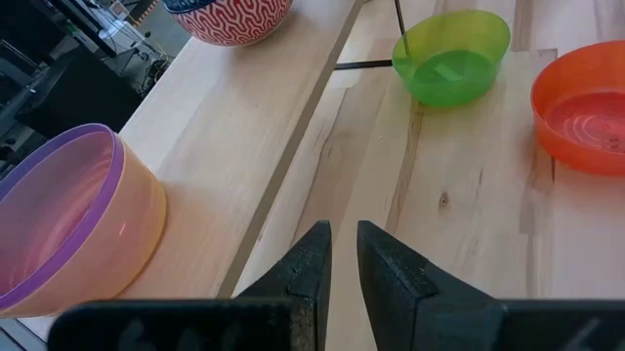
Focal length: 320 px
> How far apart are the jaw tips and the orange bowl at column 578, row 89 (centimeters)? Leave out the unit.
31.4
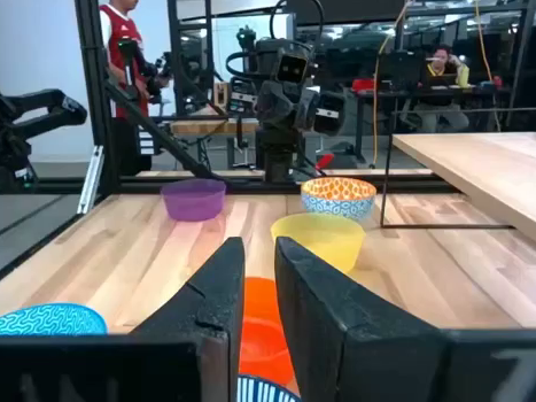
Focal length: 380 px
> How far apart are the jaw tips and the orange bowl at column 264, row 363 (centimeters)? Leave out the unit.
20.4
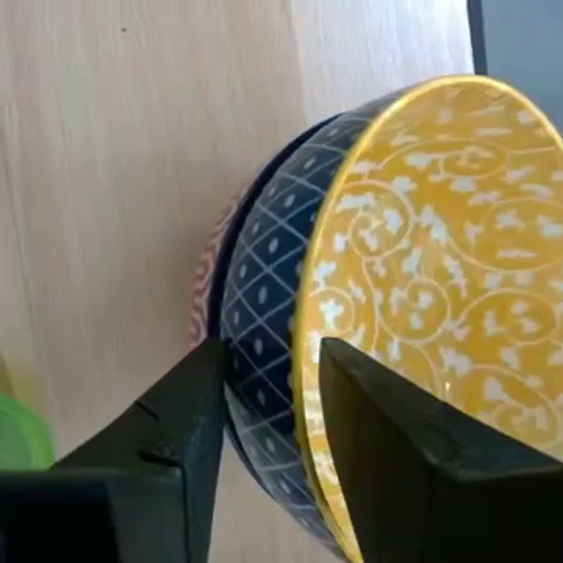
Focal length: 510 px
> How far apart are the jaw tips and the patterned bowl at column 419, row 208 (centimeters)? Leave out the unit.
7.8
